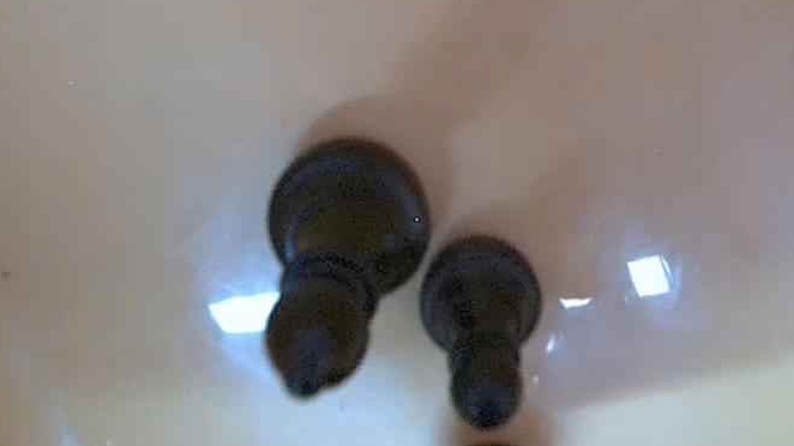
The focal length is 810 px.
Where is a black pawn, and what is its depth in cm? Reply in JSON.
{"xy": [476, 300], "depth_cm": 9.9}
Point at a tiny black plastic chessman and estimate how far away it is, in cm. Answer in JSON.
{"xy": [349, 220], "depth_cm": 9.1}
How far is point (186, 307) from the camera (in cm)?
10.8
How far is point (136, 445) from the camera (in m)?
0.12
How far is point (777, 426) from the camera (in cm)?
11.6
